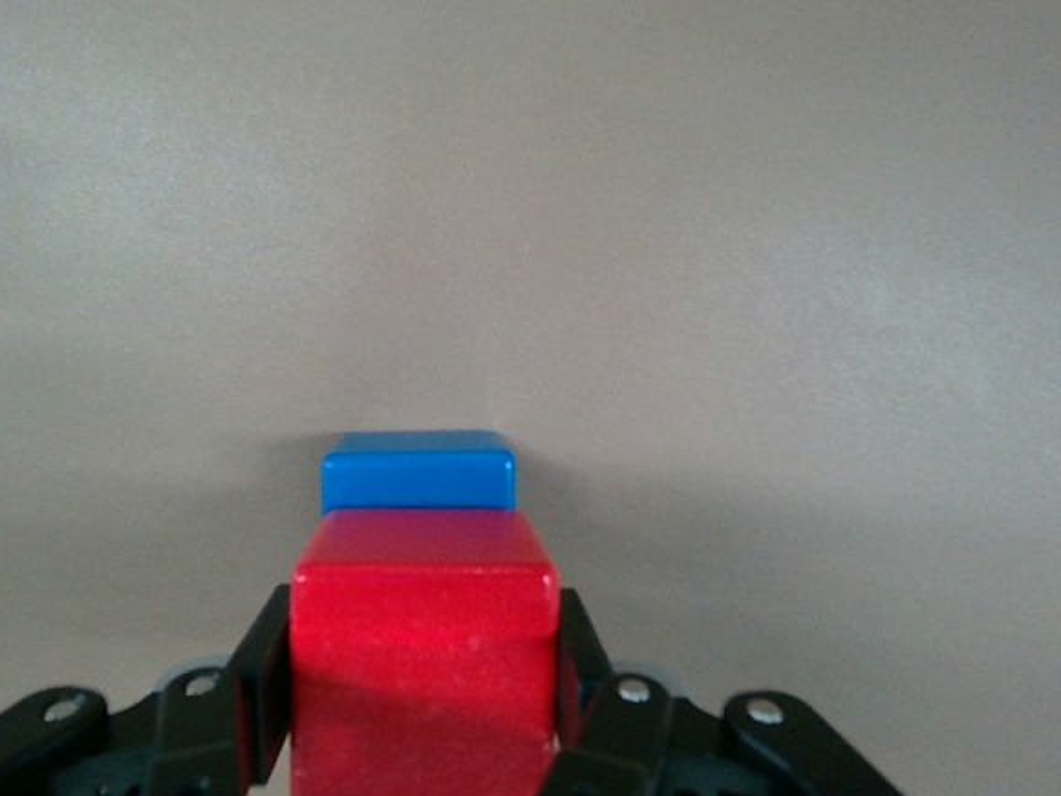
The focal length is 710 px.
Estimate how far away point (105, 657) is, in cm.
22.3
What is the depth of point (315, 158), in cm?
22.1
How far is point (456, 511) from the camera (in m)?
0.176
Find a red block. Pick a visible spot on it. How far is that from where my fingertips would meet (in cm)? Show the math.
Where the fingertips would meet: at (433, 626), depth ≈ 16.4 cm
Red block: at (425, 612), depth ≈ 13.3 cm
Forward = object depth - fingertip depth = 13.3 - 16.4 = -3.1 cm
Right of the fingertips ≈ 0.0 cm
Down from the fingertips ≈ -1.4 cm
Straight-line distance = √(forward² + right² + down²) = √((-3.1)² + 0.0² + (-1.4)²) = 3.4 cm
